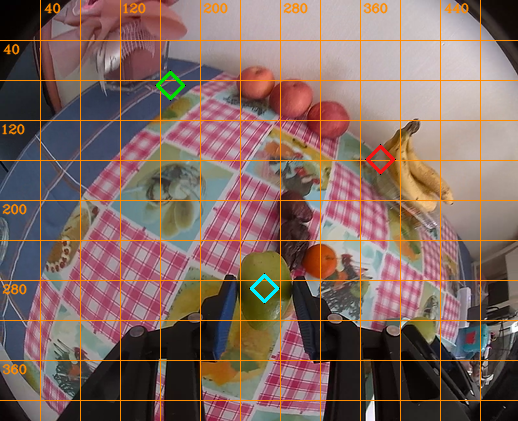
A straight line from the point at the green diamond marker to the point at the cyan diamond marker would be 40.6 cm long.
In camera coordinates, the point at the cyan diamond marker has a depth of 11.6 cm.
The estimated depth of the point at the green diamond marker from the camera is 28.7 cm.
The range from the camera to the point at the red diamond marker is 29.5 cm.
